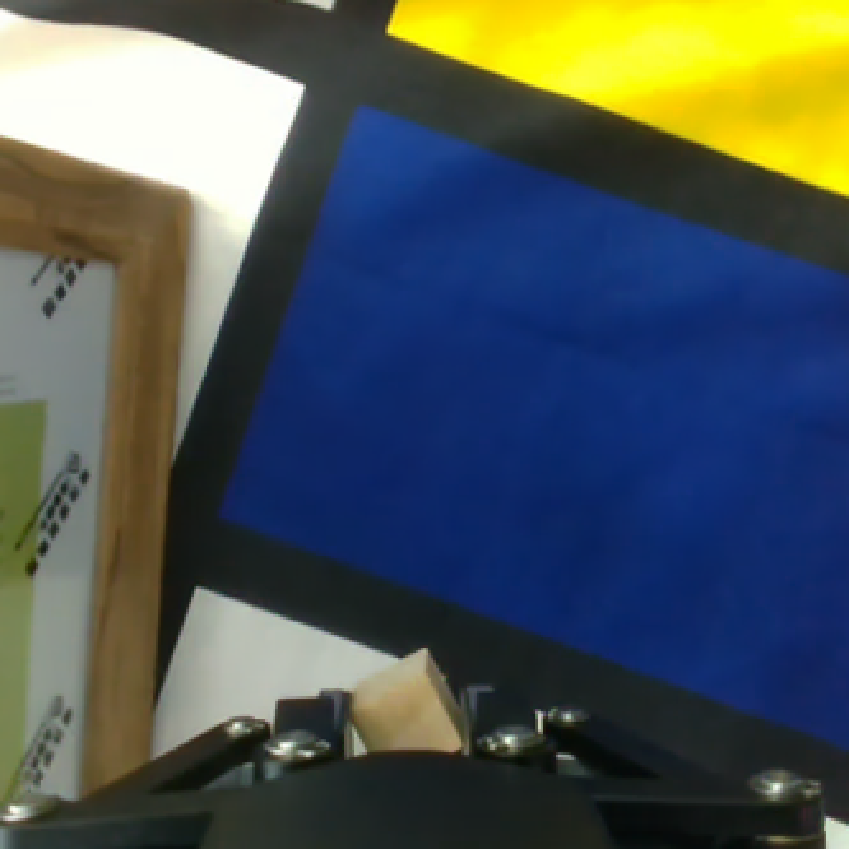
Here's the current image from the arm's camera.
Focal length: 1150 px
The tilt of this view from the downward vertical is 6 degrees.
